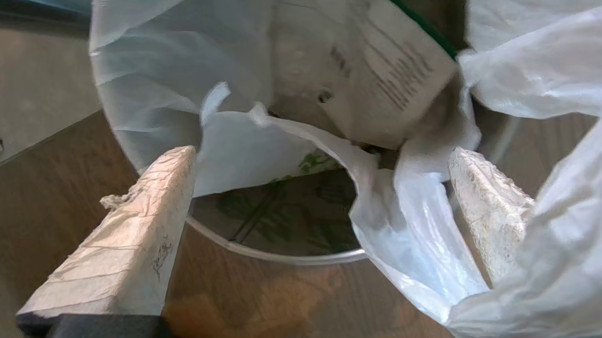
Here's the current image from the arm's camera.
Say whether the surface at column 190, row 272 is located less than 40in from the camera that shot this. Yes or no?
Yes.
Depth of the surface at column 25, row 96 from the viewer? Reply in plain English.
From the lens, the surface at column 25, row 96 is about 23.2in away.
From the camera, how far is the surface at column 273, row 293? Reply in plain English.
In this image, the depth of the surface at column 273, row 293 is roughly 23.3in.
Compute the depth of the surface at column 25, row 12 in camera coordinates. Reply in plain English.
The camera sees the surface at column 25, row 12 at a depth of 15.3in.
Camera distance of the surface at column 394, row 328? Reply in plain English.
The distance between the lens and the surface at column 394, row 328 is 22.0in.
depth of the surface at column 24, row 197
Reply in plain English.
Seen from the camera, the surface at column 24, row 197 lies at a depth of 25.8in.
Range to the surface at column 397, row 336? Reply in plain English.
The depth at the surface at column 397, row 336 is 22.1in.
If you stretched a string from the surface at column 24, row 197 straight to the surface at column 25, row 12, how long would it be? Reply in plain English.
The real-world distance between the surface at column 24, row 197 and the surface at column 25, row 12 is approximately 16.9in.
